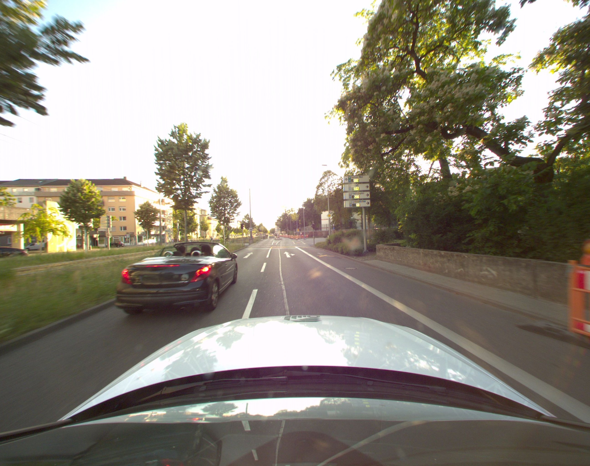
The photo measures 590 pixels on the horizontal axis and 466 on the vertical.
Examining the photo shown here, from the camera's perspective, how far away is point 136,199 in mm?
62939

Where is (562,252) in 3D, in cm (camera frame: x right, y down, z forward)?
(662, 52, 555)

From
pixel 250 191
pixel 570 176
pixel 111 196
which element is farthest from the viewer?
pixel 111 196

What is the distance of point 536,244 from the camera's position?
20.0ft

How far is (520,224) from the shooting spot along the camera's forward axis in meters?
7.25

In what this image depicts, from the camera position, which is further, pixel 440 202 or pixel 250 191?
pixel 250 191

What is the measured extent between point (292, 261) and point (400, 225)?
6184 millimetres

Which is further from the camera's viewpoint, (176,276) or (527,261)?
(527,261)

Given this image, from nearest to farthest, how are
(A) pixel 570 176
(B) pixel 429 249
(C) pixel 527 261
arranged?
(C) pixel 527 261 → (A) pixel 570 176 → (B) pixel 429 249

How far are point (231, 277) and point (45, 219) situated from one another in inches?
1564

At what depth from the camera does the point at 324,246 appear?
2254 centimetres

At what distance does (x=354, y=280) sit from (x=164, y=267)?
537cm

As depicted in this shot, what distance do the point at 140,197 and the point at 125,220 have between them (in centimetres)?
789

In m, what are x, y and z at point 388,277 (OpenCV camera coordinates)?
(3.13, 1.56, 7.70)

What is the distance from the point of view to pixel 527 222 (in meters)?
6.19

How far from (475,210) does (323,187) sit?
19.8 metres

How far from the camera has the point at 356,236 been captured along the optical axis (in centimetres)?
1752

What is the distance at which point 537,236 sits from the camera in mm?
5990

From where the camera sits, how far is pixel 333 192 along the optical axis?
28.5 meters

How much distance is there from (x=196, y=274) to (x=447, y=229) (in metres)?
9.11

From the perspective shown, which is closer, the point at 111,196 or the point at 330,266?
the point at 330,266

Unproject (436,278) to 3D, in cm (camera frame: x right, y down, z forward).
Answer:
(425, 142, 685)

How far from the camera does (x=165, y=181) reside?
1155 cm
